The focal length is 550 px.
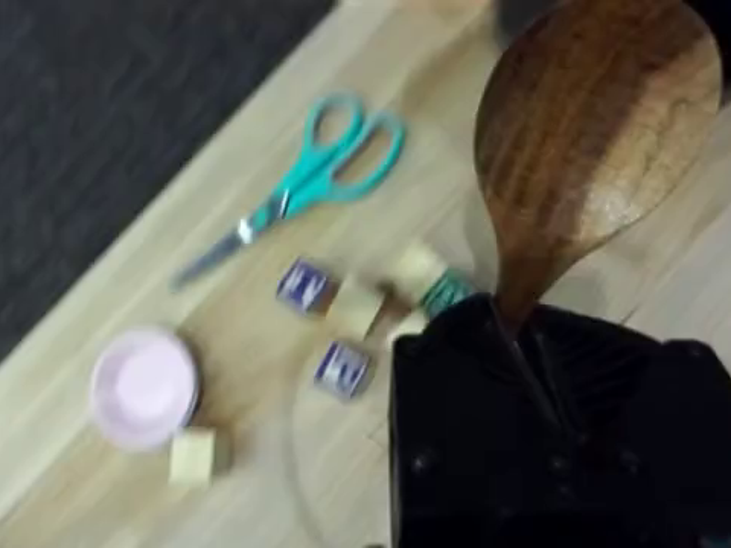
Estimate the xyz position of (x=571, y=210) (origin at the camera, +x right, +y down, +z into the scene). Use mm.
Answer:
(67, -20, 178)

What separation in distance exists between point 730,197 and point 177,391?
0.405 m

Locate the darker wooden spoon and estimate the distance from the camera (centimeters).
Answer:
(593,145), 17.1 centimeters

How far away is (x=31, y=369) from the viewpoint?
44.1 centimetres

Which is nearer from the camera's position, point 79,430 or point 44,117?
point 79,430

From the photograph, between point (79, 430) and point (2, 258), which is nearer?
point (79, 430)

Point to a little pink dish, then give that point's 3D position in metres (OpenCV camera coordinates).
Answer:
(143, 385), at (-0.162, 0.082, 0.411)

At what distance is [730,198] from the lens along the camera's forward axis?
365 mm

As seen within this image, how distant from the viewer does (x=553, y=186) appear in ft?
0.584

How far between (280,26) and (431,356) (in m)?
1.513

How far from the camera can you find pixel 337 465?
38.1 cm

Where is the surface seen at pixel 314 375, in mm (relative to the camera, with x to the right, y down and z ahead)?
(-33, 67, 365)

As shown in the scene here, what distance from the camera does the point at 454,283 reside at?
0.359 metres

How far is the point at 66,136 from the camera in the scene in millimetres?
1562

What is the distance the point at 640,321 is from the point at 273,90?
322mm

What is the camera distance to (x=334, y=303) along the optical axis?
14.64 inches

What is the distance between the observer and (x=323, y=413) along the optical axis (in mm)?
390

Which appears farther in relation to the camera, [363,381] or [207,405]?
[207,405]

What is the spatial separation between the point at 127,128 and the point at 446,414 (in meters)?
1.603
